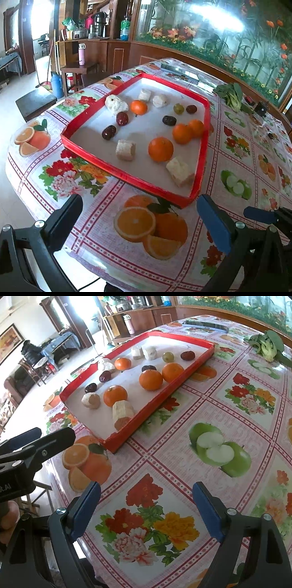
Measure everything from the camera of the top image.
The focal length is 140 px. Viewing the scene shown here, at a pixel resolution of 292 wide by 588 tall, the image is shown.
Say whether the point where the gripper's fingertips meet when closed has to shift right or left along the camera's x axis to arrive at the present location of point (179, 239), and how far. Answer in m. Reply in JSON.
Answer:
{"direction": "right", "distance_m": 0.048}

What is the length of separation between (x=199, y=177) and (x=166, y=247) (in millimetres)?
100

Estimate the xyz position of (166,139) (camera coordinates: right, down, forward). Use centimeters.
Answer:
(2.9, -1.0, 19.9)

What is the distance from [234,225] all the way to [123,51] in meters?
1.628

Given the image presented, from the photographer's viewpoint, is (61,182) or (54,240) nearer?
(54,240)

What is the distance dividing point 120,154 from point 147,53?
56.41 inches

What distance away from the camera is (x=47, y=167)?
0.519 ft

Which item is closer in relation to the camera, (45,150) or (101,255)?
(101,255)

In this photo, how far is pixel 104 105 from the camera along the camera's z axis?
25.7 cm

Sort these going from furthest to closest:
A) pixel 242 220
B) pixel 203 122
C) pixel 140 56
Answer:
pixel 140 56 → pixel 203 122 → pixel 242 220

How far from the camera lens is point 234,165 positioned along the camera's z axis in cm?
24.0

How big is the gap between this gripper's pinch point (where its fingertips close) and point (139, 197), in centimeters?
4.4

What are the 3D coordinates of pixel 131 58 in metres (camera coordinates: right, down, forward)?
(-0.149, -0.991, 1.324)

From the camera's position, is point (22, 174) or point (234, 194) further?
point (234, 194)

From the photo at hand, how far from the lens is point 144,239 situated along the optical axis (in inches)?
5.03

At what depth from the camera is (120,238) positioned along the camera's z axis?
12.3cm

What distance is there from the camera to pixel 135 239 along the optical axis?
0.126 meters

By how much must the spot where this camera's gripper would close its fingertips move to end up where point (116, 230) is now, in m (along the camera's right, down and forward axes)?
(-0.026, 0.050, 0.002)

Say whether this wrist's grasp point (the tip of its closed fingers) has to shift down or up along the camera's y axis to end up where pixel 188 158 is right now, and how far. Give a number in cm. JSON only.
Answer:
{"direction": "up", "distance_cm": 2.2}

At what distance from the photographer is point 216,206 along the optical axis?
0.276 feet

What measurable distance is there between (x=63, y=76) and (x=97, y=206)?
1.597 meters

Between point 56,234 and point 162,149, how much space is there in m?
0.159

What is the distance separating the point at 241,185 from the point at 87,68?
147.4 centimetres

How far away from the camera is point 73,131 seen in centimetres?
19.9

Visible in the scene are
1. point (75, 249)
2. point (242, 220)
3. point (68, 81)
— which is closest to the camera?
point (75, 249)

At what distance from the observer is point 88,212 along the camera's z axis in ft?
0.447

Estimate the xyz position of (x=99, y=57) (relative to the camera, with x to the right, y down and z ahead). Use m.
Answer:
(-0.506, -1.000, 1.256)
